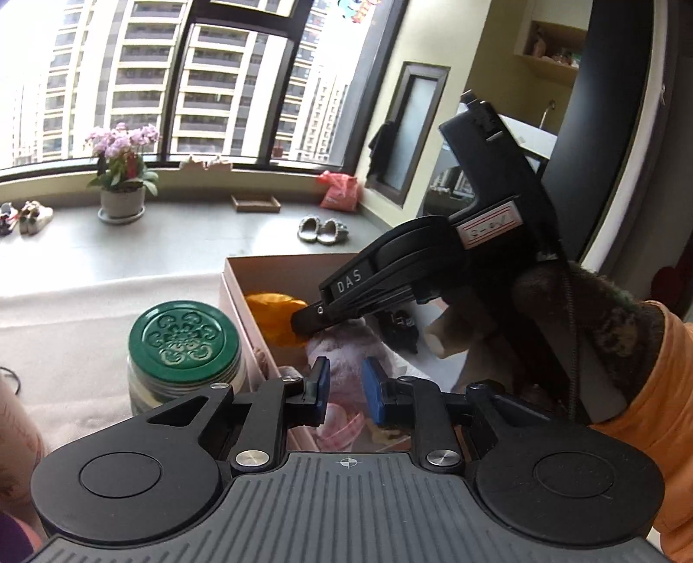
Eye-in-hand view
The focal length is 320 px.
(1) Compute the depth of the spot at (260, 250) in camera coordinates. A rough figure will do.
Solution: 1.5 m.
(2) Need the closer of the spot at (184, 259) and the spot at (473, 128) to the camera.
Solution: The spot at (473, 128).
(3) Is the spot at (367, 274) less than 0.083 m from the camera? Answer yes or no.
Solution: No.
